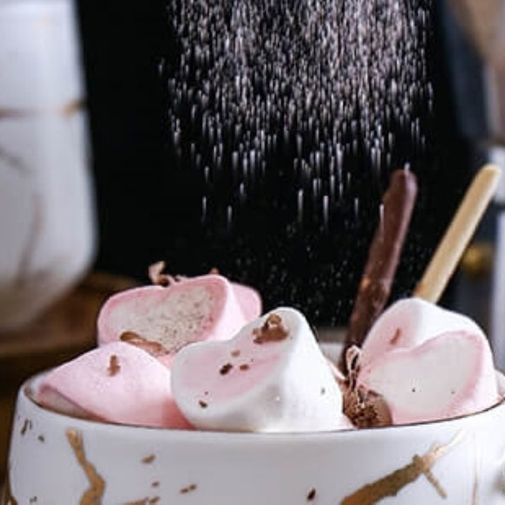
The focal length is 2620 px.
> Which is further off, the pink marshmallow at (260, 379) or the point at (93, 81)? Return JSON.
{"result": "point at (93, 81)"}
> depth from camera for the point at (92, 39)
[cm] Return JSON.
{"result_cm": 89.9}
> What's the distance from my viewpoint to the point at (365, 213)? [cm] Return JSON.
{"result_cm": 66.5}
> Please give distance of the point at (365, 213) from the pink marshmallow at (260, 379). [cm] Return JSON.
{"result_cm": 19.8}
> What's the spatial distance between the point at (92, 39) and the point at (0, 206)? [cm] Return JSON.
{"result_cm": 20.0}
